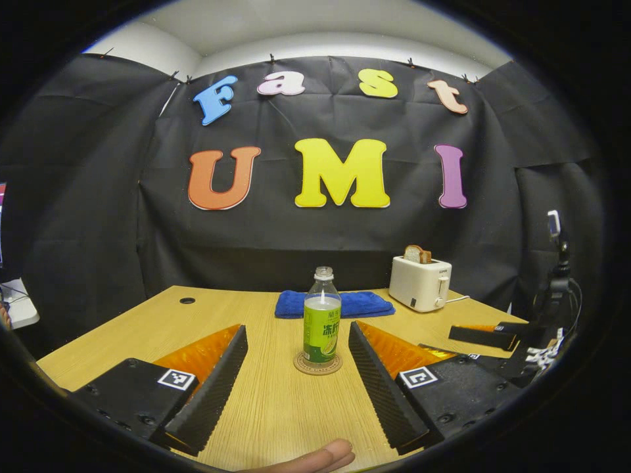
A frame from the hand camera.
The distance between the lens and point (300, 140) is 0.70 m.
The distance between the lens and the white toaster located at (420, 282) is 0.52 m.
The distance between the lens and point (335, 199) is 0.69 m.
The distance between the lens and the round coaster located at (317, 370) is 0.27 m.
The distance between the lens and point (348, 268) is 0.70 m.
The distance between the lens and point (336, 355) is 0.32 m.
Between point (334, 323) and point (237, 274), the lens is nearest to point (334, 323).
